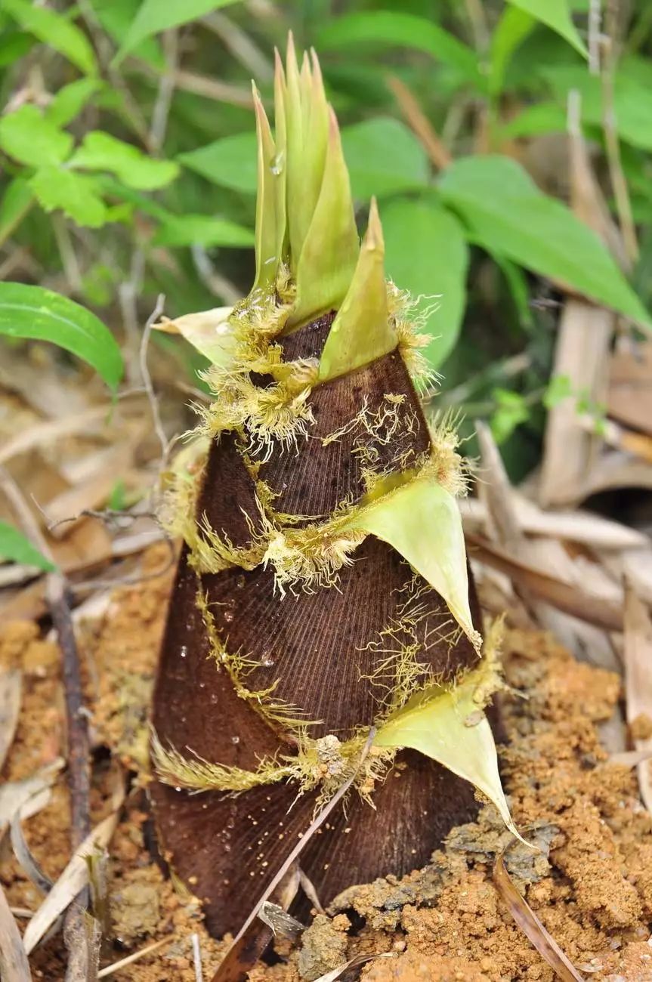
**23 cm — is the brown sheath located at (298, 668) closer than that to the camera?
[A] No
[B] Yes**
[A]

**If you measured straight from point (460, 697) to the green leaf located at (327, 236) with a ruler, what would you get?
[A] 37.9 cm
[B] 24.0 cm
[C] 15.1 cm**
[C]

**Could you estimate how far the sheath tip spike located at (363, 310) is from the camera?
[A] 76.0 cm
[B] 38.9 cm**
[B]

**Let me know the depth of the green leaf located at (327, 236).
[A] 17.4 cm
[B] 39.2 cm
[C] 58.8 cm
[D] 26.1 cm**
[B]

